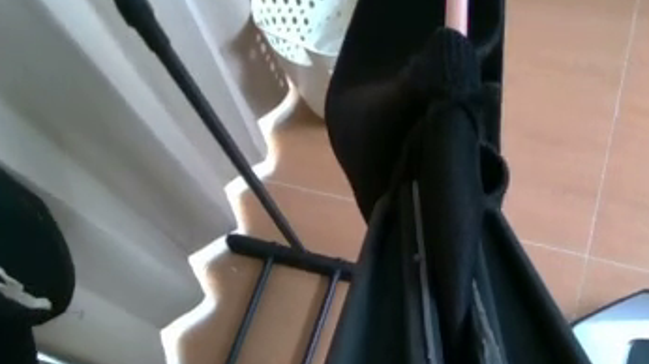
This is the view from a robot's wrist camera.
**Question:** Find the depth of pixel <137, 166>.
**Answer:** 1.133 metres

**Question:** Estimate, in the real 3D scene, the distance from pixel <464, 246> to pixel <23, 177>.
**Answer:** 0.866 metres

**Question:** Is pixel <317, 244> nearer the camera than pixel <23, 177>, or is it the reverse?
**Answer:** pixel <23, 177>

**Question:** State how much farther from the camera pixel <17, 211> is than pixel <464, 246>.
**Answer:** 0.644 metres

